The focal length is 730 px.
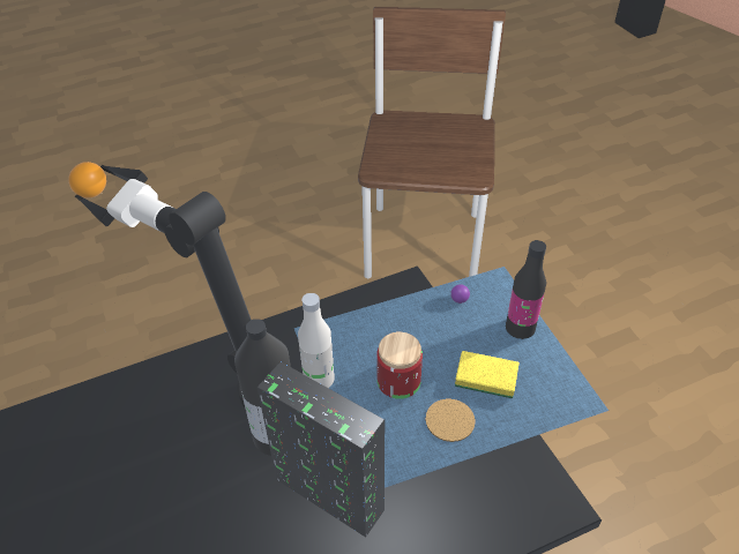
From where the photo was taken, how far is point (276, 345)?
114.5 centimetres

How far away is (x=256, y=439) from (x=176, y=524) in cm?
19.5

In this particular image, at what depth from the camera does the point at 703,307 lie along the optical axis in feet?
8.496

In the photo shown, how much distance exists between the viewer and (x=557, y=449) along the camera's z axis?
2210 mm

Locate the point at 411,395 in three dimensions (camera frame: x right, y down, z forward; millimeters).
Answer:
(79, 223, 1385)

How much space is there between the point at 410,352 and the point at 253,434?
31.7cm

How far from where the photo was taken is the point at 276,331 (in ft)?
4.937

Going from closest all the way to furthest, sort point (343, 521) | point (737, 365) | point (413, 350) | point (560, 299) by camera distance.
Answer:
point (343, 521), point (413, 350), point (737, 365), point (560, 299)

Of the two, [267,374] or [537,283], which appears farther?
[537,283]

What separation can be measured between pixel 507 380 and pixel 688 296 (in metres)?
1.515

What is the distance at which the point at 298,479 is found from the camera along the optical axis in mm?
1211

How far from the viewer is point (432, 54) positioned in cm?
245.3

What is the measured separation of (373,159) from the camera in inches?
96.38

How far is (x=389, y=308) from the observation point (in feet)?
5.070

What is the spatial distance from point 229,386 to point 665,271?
6.180ft

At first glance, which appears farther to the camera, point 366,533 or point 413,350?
point 413,350

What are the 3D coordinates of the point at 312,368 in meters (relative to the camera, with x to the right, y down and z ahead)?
(-0.106, 0.170, 1.351)
